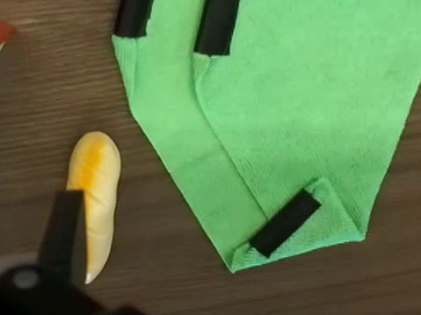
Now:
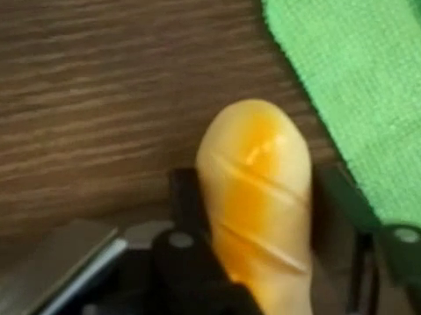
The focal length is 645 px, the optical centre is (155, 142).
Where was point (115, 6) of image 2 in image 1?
[61, 102]
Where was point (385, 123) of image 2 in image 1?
[187, 157]
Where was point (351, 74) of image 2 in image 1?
[171, 135]
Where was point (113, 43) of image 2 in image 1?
[61, 118]
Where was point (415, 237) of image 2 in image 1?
on the gripper
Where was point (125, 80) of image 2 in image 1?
[66, 135]
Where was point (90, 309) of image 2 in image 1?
on the gripper
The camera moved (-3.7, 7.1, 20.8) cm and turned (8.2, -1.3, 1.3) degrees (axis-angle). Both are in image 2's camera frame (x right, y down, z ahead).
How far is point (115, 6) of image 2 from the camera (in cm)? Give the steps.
In image 1: (61, 102)
Lens distortion: small
Corrected for the turn = (61, 102) rotated by (-8.2, 1.3, -1.3) degrees = (76, 196)
Parallax in y = 196 - 6 = 190 px
Pixels from centre = 196 - 142 = 54 px
Depth = (focal length * move down - pixels from centre * move ahead) / parallax = (645 * 7.1 - 54 * 20.8) / 190 = (4579.5 - 1123.2) / 190 = 3456.3 / 190 = 18.2 cm
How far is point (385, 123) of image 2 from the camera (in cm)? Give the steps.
In image 1: (187, 157)
Lens distortion: small
Corrected for the turn = (187, 157) rotated by (-8.2, 1.3, -1.3) degrees = (204, 249)
Parallax in x = 204 - 385 = -181 px
Pixels from centre = 204 - 155 = 49 px
Depth = (focal length * move right - pixels from centre * move ahead) / parallax = (645 * (-3.7) - 49 * 20.8) / (-181) = (-2386.5 - 1019.2) / (-181) = -3405.7 / (-181) = 18.8 cm
